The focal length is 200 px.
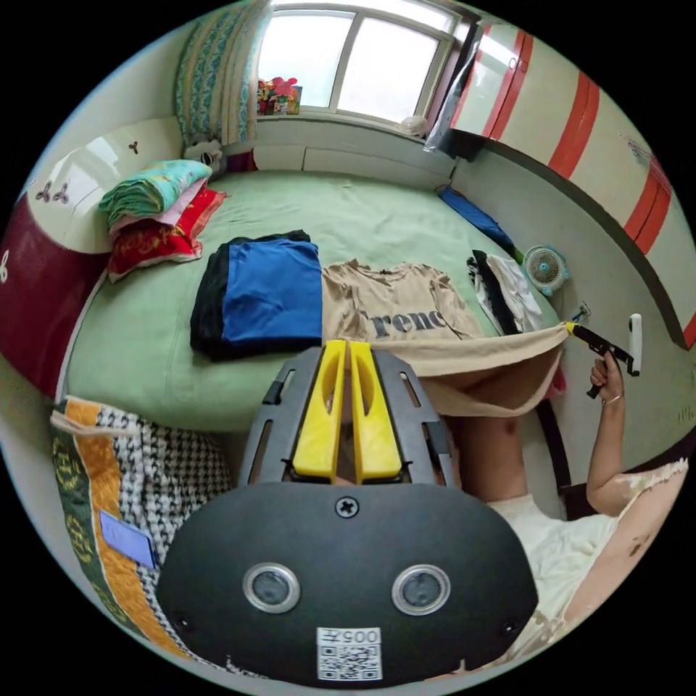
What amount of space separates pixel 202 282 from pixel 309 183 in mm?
1169

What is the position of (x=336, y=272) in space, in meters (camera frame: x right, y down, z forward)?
(-0.051, -0.252, 0.610)

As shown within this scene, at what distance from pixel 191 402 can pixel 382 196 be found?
1.550 m

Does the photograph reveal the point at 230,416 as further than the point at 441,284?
No

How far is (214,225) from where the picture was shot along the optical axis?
26.98 inches

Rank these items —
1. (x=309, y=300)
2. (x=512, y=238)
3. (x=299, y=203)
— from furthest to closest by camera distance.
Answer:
(x=512, y=238), (x=299, y=203), (x=309, y=300)

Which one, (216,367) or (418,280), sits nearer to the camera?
(216,367)

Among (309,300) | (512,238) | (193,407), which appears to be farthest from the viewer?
(512,238)

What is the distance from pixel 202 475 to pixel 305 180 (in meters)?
1.724

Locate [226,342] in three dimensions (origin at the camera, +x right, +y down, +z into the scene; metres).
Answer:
(-0.288, -0.023, 0.416)

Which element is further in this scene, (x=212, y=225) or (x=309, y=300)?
(x=212, y=225)

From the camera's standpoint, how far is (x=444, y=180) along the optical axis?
1.447 meters

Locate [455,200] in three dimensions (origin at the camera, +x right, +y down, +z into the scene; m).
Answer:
(0.921, -1.350, 1.370)

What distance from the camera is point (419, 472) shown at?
0.204 feet

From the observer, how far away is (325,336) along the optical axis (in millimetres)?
490

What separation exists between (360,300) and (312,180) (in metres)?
1.256

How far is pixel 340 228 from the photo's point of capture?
2.612 feet

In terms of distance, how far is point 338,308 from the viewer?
549mm

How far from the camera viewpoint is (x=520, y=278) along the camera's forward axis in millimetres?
684

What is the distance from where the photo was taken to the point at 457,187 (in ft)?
4.681

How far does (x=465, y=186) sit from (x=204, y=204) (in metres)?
2.086

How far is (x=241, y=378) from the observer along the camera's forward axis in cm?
41.7

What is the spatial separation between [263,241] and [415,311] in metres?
0.532
